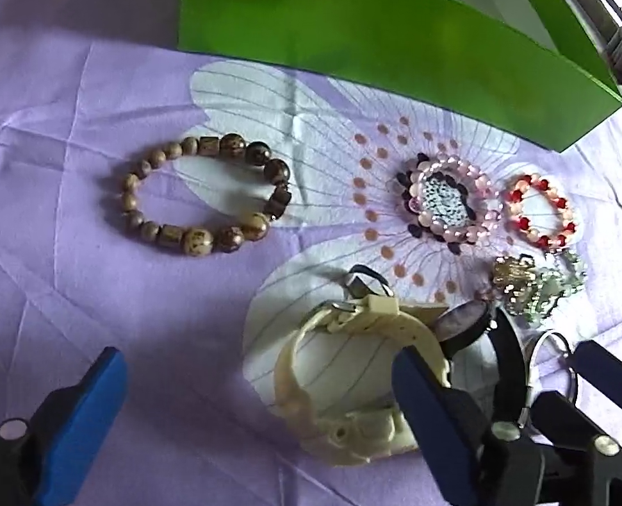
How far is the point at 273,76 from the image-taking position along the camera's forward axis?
0.187 m

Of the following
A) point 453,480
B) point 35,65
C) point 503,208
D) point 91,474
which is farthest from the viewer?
point 503,208

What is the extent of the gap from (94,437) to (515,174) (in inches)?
9.94

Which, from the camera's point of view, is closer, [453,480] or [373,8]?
[453,480]

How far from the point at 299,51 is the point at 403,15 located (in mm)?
57

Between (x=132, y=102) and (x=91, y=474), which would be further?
(x=132, y=102)

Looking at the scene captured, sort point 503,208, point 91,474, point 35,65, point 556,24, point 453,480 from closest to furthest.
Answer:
point 453,480
point 91,474
point 35,65
point 503,208
point 556,24

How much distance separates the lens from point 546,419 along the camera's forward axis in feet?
0.421

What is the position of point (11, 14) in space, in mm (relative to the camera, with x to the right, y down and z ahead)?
(-174, -145, 151)

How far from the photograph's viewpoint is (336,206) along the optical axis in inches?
6.86

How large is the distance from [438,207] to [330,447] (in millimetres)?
131

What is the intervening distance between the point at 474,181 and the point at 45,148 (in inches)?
8.61

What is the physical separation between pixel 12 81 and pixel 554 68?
0.289 meters

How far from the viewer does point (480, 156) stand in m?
0.216

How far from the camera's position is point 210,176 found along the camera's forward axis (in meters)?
0.159

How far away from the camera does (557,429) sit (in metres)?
0.123

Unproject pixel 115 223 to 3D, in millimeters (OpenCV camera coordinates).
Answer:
(-76, -11, 140)

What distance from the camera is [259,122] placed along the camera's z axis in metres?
0.174

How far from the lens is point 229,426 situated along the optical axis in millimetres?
131

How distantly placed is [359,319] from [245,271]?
0.047m

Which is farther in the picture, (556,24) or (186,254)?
(556,24)

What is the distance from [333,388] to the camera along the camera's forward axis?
148 mm

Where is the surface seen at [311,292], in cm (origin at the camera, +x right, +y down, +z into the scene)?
(0.0, 1.6, 15.8)
